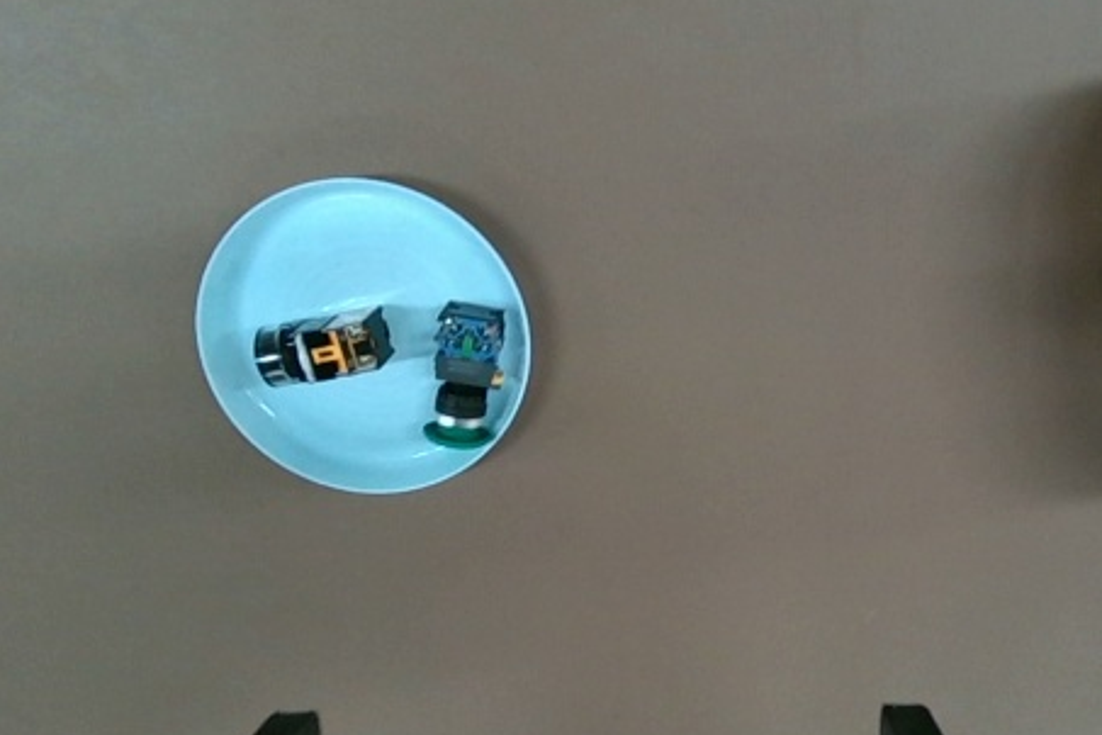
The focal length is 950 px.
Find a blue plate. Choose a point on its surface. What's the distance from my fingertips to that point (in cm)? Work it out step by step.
Where the fingertips would meet: pixel (607, 725), depth ≈ 16.4 cm
Blue plate: pixel (332, 247), depth ≈ 52.7 cm
Forward = object depth - fingertip depth = 52.7 - 16.4 = 36.3 cm
Right of the fingertips ≈ -17.7 cm
Down from the fingertips ≈ -13.0 cm
Distance = √(forward² + right² + down²) = √(36.3² + (-17.7)² + (-13.0)²) = 42.4 cm
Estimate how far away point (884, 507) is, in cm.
59.0
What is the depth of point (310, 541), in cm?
58.8
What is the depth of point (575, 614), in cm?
60.9
